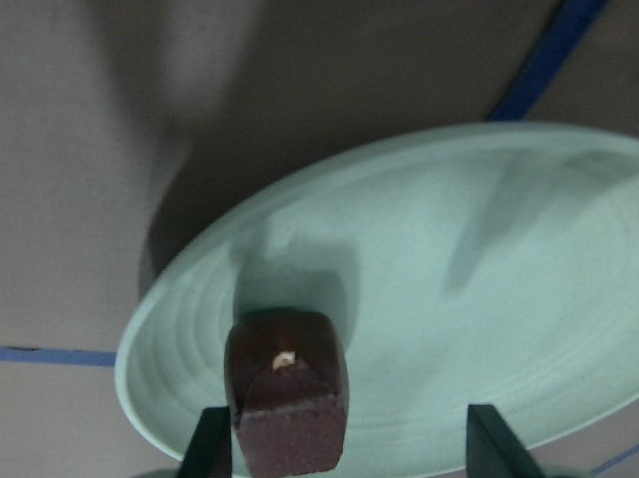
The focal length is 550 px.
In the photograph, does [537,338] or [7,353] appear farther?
[537,338]

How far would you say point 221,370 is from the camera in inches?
7.86

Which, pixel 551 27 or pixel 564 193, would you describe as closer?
pixel 551 27

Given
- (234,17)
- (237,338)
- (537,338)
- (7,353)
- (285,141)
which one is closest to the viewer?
(234,17)

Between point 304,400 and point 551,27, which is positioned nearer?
point 551,27

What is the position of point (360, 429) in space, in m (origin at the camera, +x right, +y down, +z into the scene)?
(0.018, 0.086, 0.247)

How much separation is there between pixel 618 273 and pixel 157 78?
16.2 centimetres

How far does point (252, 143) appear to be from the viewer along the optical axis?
0.132m

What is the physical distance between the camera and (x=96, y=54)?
111 millimetres

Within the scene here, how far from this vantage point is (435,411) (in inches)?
9.72

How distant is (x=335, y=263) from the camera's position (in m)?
0.166

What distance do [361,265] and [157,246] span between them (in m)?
0.061

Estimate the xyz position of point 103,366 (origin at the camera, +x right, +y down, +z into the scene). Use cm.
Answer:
(-7.9, 4.7, 19.8)

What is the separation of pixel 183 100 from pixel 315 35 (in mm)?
33

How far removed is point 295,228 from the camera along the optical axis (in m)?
0.151

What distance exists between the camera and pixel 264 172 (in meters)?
0.140

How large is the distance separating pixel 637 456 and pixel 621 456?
0.043ft

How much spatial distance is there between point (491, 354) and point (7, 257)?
17.7cm

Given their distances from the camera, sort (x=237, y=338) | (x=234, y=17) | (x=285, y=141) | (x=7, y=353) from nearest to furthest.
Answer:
(x=234, y=17) → (x=285, y=141) → (x=237, y=338) → (x=7, y=353)

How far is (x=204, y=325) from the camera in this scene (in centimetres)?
17.8

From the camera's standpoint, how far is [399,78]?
125mm

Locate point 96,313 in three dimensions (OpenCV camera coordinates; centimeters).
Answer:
(-7.2, 2.4, 17.4)

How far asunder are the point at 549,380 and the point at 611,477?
0.739ft
